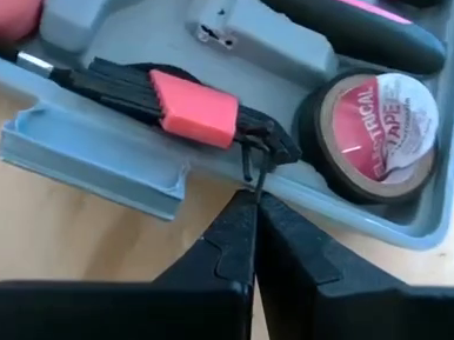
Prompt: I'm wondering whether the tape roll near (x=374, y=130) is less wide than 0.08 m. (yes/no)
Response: yes

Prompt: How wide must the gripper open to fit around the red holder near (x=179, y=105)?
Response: 0.019 m

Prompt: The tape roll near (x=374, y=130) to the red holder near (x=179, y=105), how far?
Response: 0.063 m

